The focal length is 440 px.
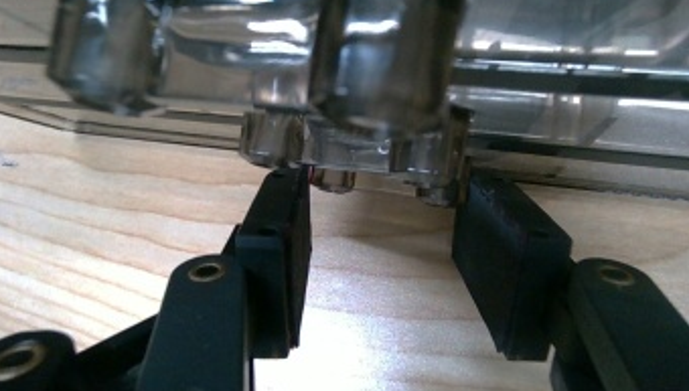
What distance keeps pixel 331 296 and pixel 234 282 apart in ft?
0.194

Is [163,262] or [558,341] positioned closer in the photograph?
[558,341]

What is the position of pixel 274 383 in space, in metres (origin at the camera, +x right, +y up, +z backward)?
(-0.020, -0.053, -0.125)

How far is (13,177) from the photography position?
160 mm

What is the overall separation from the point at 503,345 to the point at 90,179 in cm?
13.9

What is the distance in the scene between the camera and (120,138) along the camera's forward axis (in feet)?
0.482

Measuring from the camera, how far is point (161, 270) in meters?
0.139

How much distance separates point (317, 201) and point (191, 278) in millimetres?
61

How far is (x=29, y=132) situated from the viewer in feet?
0.522

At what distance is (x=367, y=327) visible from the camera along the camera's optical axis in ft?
0.390

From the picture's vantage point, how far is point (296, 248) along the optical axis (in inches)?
3.15

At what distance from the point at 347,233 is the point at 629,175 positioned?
0.068 m

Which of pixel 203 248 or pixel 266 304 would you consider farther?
pixel 203 248

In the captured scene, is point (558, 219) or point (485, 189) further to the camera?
point (558, 219)

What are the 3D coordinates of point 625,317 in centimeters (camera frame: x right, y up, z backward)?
(3.7, -1.6, -5.9)

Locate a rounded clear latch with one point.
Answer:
[379,53]

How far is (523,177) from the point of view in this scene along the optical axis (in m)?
0.093

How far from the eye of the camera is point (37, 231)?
0.155 metres
